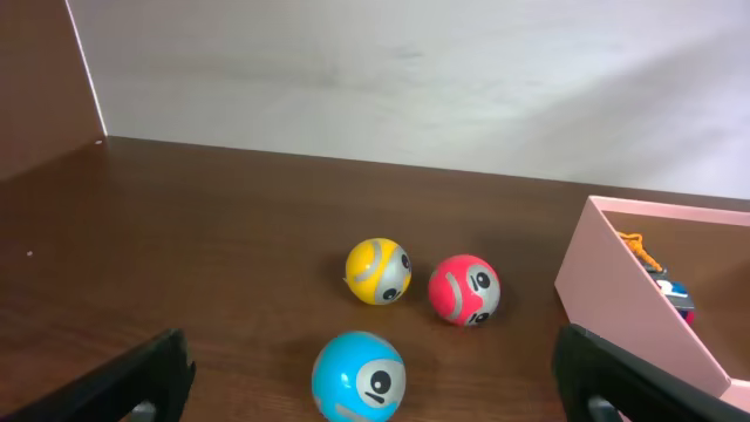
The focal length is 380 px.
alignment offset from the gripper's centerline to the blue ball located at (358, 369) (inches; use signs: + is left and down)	0.4, 4.2
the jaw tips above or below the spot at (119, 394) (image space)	above
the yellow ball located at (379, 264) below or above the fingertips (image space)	above
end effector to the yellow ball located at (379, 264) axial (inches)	7.8
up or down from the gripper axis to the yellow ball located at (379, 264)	down
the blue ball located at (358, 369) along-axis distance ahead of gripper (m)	0.087
